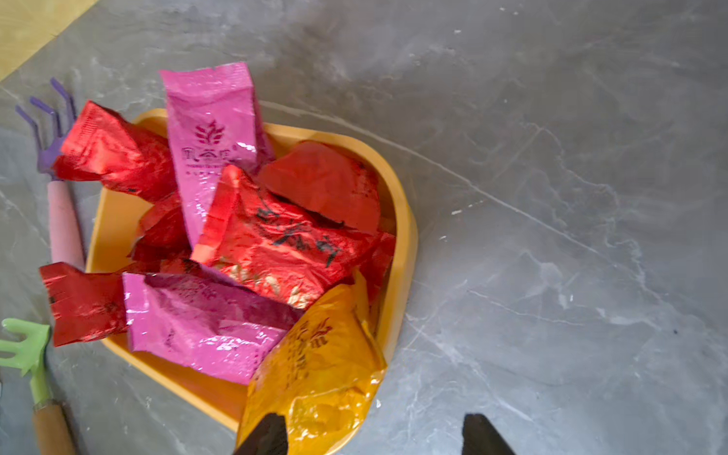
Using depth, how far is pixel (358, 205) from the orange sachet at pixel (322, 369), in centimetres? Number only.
7.0
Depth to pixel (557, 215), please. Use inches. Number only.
7.6
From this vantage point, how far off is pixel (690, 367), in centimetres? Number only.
16.2
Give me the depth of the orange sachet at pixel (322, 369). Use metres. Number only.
0.134
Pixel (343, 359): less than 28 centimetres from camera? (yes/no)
Yes.
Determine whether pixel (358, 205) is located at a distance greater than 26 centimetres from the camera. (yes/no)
No.
